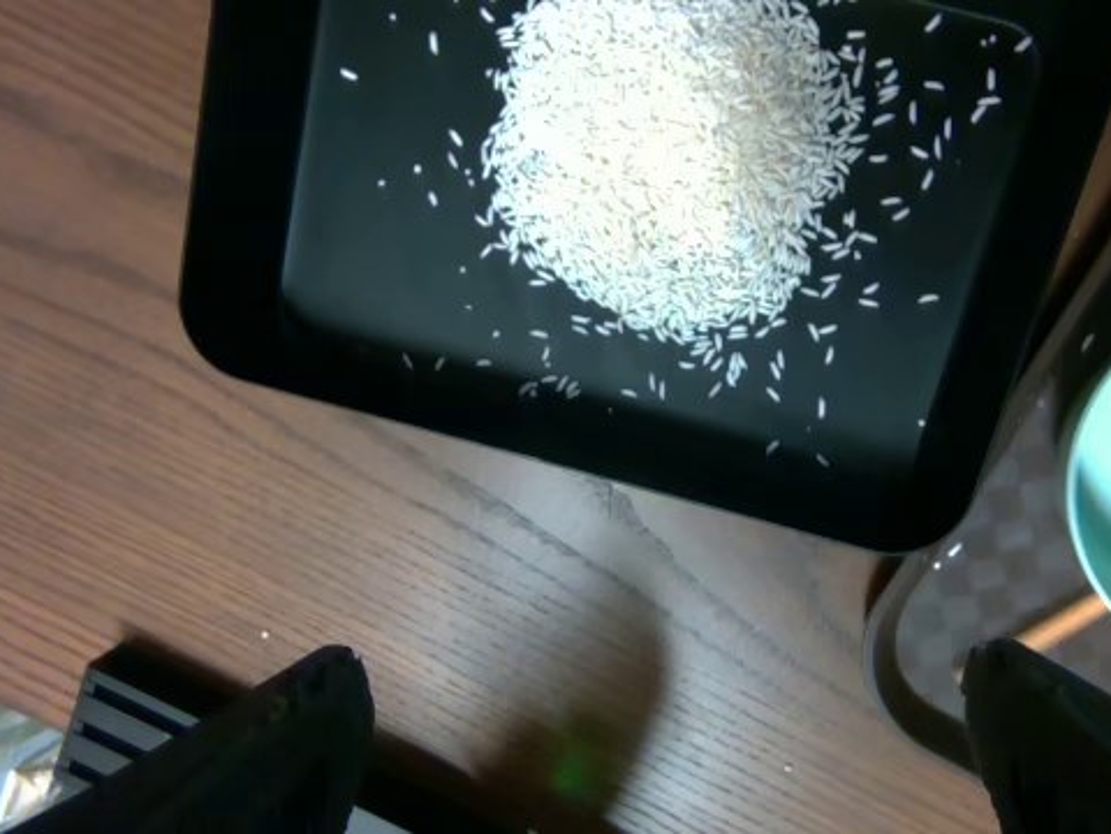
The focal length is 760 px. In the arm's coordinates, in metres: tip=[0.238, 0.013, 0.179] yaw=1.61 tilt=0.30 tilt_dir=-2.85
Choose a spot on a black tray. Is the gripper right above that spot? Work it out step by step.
Black tray: at (334, 300)
Going straight down, the gripper lands at: (696, 424)
Gap right in the picture ≈ -0.138 m
Gap up in the picture ≈ 0.044 m
Picture right, in the arm's axes = (cos(yaw), sin(yaw)) = (cos(1.61), sin(1.61)) = (-0.039, 0.999)
Picture up, in the arm's axes = (-sin(yaw), cos(yaw)) = (-0.999, -0.039)
Move = gap right * picture right + gap up * picture up = -0.138 * (-0.039, 0.999) + 0.044 * (-0.999, -0.039) = (-0.039, -0.140) m
New position = tip + move = (0.238, 0.013) + (-0.039, -0.140) = (0.199, -0.127) m
Distance to move = sqrt((-0.039)^2 + (-0.140)^2) = 0.145 m
Lined up (within 0.02 m)? 0.145 >= 0.02, so no
